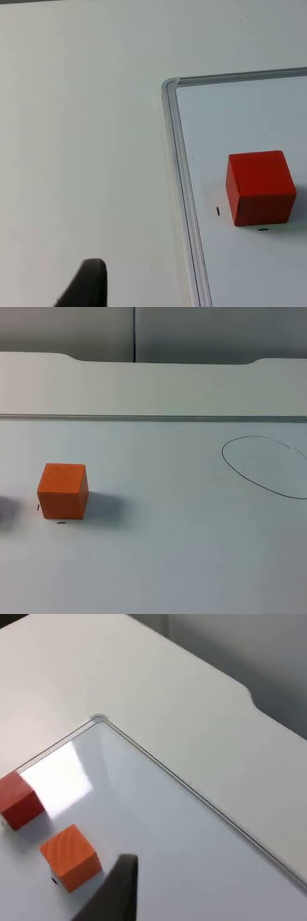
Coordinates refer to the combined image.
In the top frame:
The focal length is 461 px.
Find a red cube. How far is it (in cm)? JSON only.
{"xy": [261, 188], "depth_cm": 40.8}
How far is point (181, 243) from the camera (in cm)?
44.1
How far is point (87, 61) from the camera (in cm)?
64.6
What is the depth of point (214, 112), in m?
0.554
